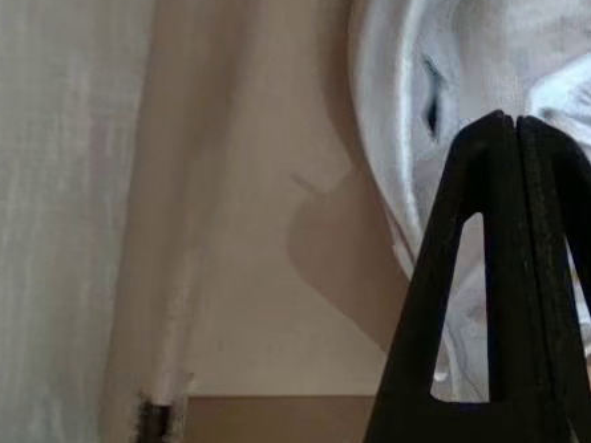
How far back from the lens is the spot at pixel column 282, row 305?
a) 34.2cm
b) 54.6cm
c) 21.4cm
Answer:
a) 34.2cm
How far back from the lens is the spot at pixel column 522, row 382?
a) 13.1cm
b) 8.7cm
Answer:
b) 8.7cm
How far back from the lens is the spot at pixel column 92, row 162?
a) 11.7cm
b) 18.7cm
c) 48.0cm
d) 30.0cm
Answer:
d) 30.0cm
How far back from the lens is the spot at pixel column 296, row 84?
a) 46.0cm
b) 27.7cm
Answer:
b) 27.7cm
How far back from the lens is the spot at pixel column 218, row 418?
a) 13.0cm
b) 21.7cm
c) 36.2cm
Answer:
c) 36.2cm
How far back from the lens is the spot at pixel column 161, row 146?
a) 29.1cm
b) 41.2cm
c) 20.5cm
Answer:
a) 29.1cm
